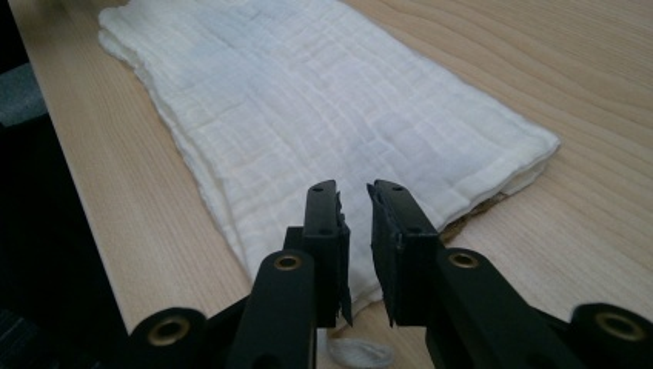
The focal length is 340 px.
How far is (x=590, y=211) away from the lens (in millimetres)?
137

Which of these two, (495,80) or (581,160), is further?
(495,80)

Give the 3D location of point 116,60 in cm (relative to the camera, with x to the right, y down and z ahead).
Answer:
(-15.4, -9.1, 24.4)

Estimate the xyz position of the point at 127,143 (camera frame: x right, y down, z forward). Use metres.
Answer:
(-0.117, -0.024, 0.196)

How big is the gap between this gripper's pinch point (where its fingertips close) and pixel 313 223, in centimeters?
3.7

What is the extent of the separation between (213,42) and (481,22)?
0.585 feet

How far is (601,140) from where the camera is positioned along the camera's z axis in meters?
0.15

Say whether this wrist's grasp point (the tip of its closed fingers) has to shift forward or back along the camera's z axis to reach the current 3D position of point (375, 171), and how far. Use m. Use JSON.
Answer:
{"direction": "forward", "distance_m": 0.042}

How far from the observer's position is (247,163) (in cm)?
17.4

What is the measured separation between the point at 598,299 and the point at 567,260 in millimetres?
15

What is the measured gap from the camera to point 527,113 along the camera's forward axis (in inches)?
6.59

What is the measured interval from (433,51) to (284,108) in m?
0.10

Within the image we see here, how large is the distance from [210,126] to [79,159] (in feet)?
0.26

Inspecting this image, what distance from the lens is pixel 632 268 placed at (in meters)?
0.12

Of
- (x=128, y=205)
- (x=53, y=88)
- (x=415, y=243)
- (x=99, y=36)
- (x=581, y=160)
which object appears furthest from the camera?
(x=99, y=36)

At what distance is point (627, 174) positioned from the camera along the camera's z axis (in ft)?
0.47

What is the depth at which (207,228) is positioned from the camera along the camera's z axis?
0.16 meters

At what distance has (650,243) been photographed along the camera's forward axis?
127 mm

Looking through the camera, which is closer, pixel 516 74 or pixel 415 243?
pixel 415 243

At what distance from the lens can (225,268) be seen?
14.5 centimetres

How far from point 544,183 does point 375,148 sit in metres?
0.08

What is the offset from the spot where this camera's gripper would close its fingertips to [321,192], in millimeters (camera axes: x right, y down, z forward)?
(-10, -4, -18)

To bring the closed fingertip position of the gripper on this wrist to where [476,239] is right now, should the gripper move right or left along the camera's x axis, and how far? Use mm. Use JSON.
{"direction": "right", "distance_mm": 53}

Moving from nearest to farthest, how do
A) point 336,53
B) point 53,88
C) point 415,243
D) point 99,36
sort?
point 415,243 → point 336,53 → point 53,88 → point 99,36

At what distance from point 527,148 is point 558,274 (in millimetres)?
54

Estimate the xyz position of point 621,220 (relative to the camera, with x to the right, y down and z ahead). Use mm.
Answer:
(118, 15, 133)

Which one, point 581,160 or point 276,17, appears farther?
point 276,17
